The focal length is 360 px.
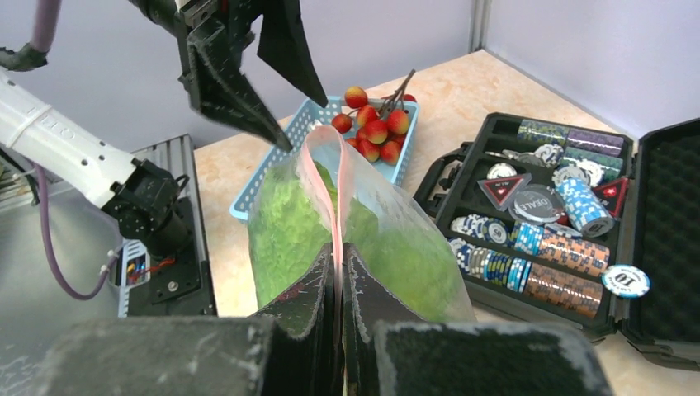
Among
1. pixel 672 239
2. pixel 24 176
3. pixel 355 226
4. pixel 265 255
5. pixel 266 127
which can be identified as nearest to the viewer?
pixel 355 226

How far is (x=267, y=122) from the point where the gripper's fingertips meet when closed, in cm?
16.2

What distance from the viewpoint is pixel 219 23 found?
0.221 m

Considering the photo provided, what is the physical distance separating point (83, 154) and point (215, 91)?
264 mm

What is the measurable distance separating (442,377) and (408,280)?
0.540 ft

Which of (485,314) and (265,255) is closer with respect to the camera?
(265,255)

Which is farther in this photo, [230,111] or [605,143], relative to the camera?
[605,143]

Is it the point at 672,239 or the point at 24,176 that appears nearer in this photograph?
the point at 672,239

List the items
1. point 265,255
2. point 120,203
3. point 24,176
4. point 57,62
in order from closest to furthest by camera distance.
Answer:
point 265,255, point 120,203, point 57,62, point 24,176

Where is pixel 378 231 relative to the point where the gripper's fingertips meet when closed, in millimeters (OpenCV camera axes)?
(19, -4, 37)

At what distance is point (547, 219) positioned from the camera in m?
0.430

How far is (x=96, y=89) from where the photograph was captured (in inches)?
25.94

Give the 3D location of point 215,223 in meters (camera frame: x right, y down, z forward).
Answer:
(-0.224, 0.038, 0.595)

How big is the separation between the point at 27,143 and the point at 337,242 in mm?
440

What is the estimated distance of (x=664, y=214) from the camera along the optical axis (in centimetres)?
41.8

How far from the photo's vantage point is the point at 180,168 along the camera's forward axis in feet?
2.307

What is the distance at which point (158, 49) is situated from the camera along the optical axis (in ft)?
2.143

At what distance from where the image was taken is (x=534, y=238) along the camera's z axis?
41.1 cm

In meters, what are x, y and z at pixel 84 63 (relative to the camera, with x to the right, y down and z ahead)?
(-0.470, -0.243, 0.624)

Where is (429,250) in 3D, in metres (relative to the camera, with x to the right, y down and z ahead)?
(0.048, 0.030, 0.216)

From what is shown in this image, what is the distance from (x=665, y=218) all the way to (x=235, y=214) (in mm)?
528

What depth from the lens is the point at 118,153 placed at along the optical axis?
0.452 m

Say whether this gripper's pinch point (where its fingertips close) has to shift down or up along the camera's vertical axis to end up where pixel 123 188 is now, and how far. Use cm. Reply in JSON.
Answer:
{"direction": "up", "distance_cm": 3.5}

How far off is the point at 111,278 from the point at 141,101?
1.176 feet

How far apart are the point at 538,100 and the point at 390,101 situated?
1.036 ft

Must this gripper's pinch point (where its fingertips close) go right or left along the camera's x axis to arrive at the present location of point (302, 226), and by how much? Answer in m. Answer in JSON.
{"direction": "left", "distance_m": 0.021}

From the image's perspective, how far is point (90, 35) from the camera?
600 mm
